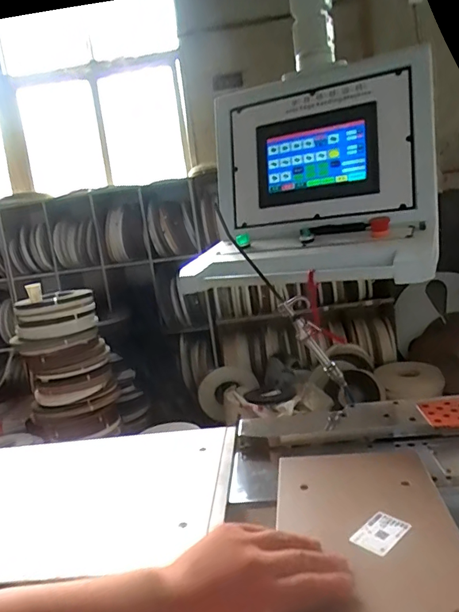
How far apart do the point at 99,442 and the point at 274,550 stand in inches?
20.32

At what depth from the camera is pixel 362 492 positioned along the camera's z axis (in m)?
0.557

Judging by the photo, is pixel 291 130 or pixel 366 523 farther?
pixel 291 130

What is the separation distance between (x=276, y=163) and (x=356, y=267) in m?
0.396

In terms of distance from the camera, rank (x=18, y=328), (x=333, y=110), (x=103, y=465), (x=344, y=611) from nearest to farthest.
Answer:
(x=344, y=611) → (x=103, y=465) → (x=333, y=110) → (x=18, y=328)

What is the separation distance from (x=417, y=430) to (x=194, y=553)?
43.9cm

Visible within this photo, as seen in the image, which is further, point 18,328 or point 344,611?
point 18,328

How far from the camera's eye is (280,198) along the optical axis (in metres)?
1.081

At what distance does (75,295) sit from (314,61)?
1.801 m

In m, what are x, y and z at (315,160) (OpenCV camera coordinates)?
(0.194, -0.327, 1.036)

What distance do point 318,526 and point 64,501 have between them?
22.16 inches

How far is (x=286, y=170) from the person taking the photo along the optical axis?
1.073 meters

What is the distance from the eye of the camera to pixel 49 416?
7.969 ft

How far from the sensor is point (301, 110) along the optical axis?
105.5cm

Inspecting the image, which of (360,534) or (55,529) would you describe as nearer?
(360,534)

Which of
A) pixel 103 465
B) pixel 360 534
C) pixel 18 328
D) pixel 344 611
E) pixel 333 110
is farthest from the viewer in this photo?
pixel 18 328

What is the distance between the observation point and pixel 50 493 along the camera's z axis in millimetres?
868

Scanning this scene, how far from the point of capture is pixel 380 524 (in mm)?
496

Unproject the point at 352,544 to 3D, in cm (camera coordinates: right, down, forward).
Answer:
(12.7, 24.7, 47.4)

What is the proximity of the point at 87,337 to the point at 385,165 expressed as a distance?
1912 millimetres

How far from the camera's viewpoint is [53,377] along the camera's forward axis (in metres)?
2.463

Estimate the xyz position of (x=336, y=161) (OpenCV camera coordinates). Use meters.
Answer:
(0.238, -0.321, 1.021)

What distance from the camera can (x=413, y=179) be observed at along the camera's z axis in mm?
944
